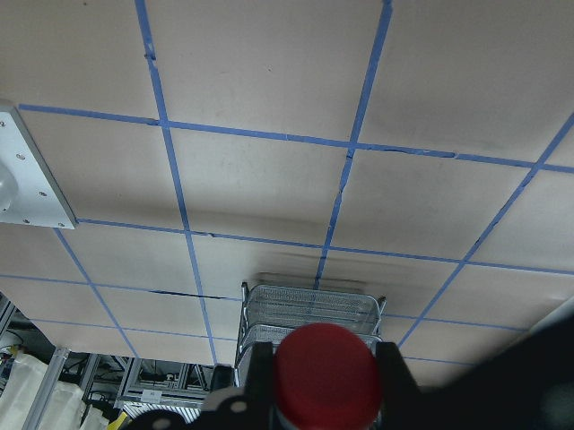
**From the camera, how far is point <530, 274>?**
The distance from the camera to point <530, 274> comes out to 73.1 centimetres.

**I need to know: is point <535, 17> over 21 centimetres from the camera? Yes or no?**
Yes

**Please give distance of point <535, 17> from point <518, 253>.**
Straight-line distance, point <535, 17> to point <518, 253>: 41.6 centimetres.

